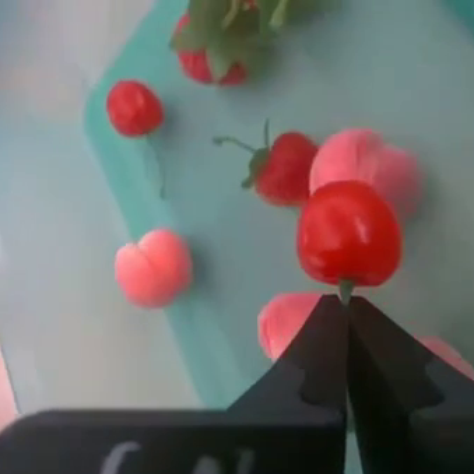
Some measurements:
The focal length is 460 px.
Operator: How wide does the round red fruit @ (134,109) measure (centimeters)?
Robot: Just about 2.5cm.
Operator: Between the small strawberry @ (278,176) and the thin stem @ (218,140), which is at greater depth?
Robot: The more distant is the thin stem.
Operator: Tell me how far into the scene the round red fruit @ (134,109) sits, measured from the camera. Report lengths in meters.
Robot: Depth: 0.197m.
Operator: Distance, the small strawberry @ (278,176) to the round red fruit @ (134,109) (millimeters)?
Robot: roughly 83mm
